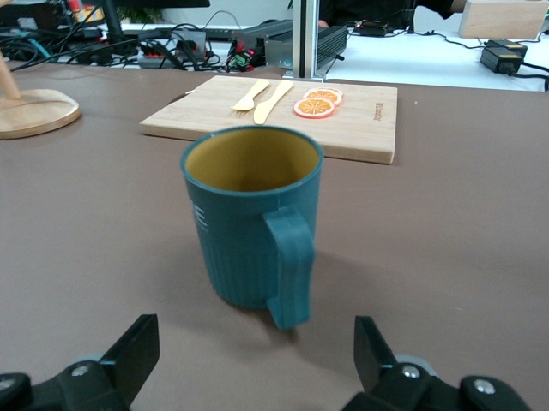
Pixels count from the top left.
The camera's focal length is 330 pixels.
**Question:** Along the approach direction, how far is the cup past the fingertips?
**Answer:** ~0.8 cm

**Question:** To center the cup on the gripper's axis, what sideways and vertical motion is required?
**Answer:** 0.2 cm to the left / 5.9 cm up

